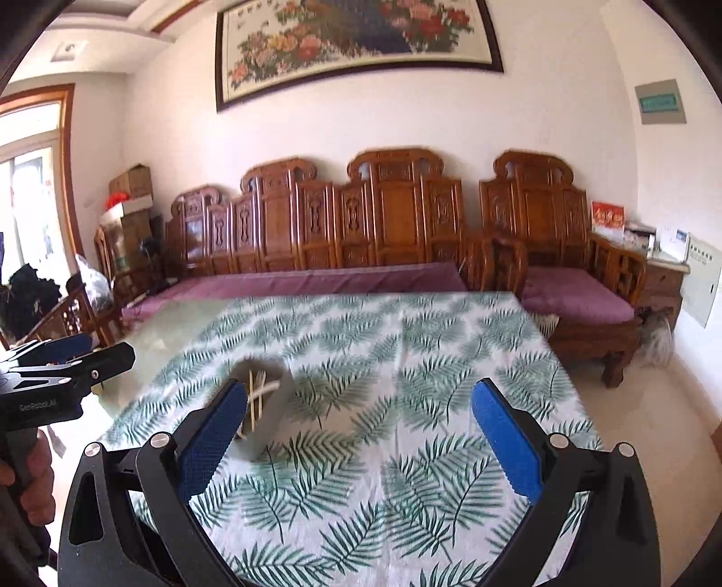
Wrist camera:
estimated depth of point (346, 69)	116 centimeters
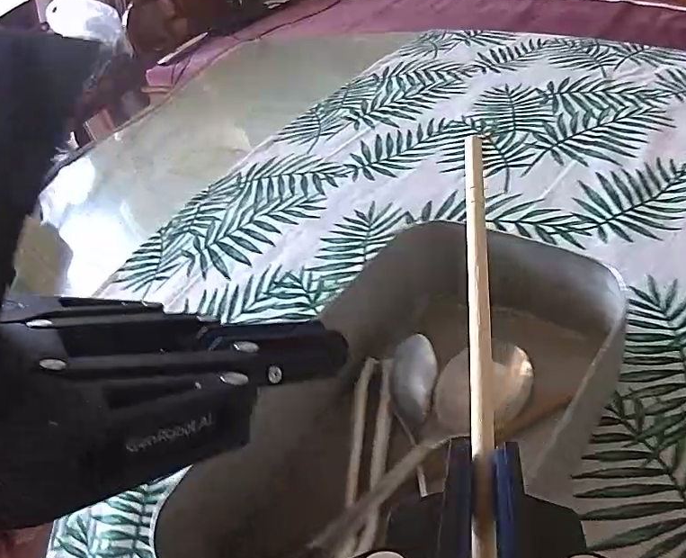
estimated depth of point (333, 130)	52 centimeters
